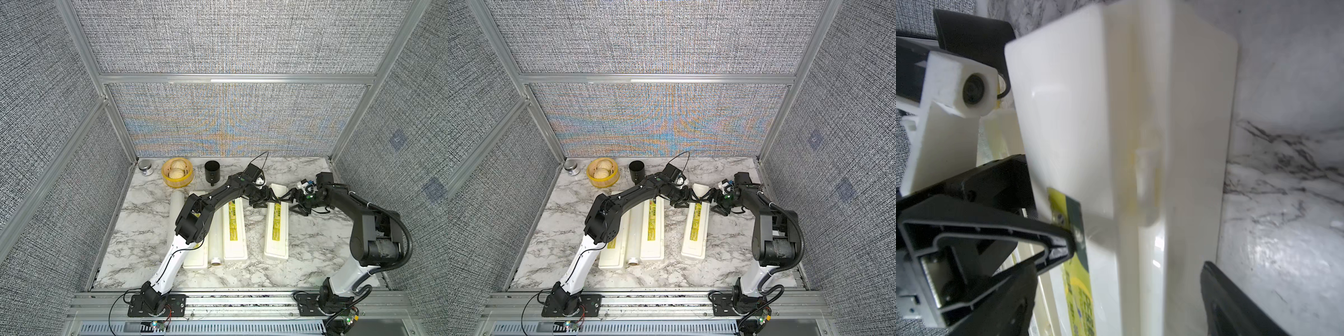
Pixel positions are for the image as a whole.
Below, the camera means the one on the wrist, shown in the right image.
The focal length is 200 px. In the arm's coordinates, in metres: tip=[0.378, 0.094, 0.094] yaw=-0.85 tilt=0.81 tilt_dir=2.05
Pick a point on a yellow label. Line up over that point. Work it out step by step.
Yellow label: at (1077, 285)
Where the gripper would land: (1121, 276)
Gap right in the image ≈ -0.032 m
Gap up in the image ≈ -0.025 m
Image right, in the arm's axes = (cos(yaw), sin(yaw)) = (cos(-0.85), sin(-0.85)) = (0.660, -0.751)
Image up, in the arm's axes = (-sin(yaw), cos(yaw)) = (0.751, 0.660)
Move = gap right · image right + gap up · image up = -0.032 · (0.660, -0.751) + (-0.025) · (0.751, 0.660) = (-0.040, 0.008) m
Goal = tip + move = (0.378, 0.094) + (-0.040, 0.008) = (0.338, 0.102) m
Length of the move = √((-0.040)² + 0.008²) = 0.041 m
Already lined up (within 0.02 m)? 0.041 ≥ 0.02, so no
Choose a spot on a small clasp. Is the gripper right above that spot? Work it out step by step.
Small clasp: at (1146, 185)
Where the gripper would land: (1121, 276)
Gap right in the image ≈ 0.008 m
Gap up in the image ≈ 0.044 m
Image right, in the arm's axes = (cos(yaw), sin(yaw)) = (cos(-0.85), sin(-0.85)) = (0.660, -0.751)
Image up, in the arm's axes = (-sin(yaw), cos(yaw)) = (0.751, 0.660)
Move = gap right · image right + gap up · image up = 0.008 · (0.660, -0.751) + 0.044 · (0.751, 0.660) = (0.038, 0.023) m
Goal = tip + move = (0.378, 0.094) + (0.038, 0.023) = (0.416, 0.117) m
Length of the move = √(0.038² + 0.023²) = 0.044 m
Lined up (within 0.02 m)? 0.044 ≥ 0.02, so no
